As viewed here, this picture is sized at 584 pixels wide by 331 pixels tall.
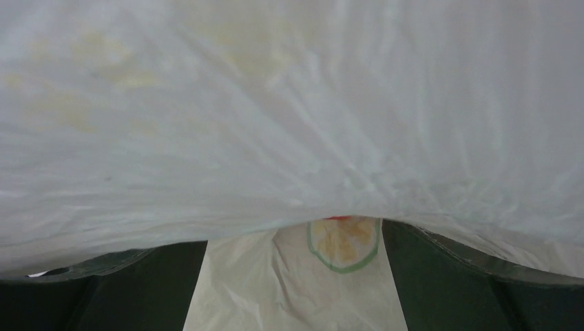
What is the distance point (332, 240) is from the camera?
211mm

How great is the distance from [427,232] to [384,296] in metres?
0.092

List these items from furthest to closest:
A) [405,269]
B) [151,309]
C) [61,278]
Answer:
[405,269] → [151,309] → [61,278]

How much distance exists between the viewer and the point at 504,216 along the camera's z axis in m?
0.148

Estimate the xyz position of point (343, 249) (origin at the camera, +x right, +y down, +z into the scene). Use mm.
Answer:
(31, 55, 206)

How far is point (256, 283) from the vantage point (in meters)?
0.213

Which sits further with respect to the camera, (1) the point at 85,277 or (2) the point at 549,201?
(2) the point at 549,201

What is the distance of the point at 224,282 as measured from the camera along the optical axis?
214mm

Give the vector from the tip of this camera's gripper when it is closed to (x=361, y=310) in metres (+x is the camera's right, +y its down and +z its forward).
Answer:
(0.043, 0.064, 0.043)

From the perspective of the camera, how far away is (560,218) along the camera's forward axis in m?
0.144

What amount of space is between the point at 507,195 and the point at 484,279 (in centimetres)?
9.5

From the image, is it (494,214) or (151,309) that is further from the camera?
(494,214)

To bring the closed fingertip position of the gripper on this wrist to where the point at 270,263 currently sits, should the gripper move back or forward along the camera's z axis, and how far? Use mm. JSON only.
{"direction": "forward", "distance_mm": 70}

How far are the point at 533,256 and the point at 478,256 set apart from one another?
0.093 m

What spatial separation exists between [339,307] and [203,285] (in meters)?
0.097

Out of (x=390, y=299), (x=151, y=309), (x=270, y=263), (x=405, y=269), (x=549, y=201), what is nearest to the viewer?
(x=151, y=309)

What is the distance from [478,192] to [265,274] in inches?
5.77

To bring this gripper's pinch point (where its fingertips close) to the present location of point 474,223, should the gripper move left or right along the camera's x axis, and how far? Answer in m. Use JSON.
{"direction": "right", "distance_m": 0.091}

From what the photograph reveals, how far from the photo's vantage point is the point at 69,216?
4.25 inches

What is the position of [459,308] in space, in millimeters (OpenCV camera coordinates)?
(43, 37, 78)

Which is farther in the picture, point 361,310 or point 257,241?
point 257,241

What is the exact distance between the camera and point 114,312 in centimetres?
7.3

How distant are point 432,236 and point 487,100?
0.068 meters

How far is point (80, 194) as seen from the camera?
4.28 inches

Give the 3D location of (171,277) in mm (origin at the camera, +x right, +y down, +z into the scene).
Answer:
(-45, 38, 105)

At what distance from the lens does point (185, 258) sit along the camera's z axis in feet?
0.387

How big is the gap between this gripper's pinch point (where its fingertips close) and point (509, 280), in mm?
97
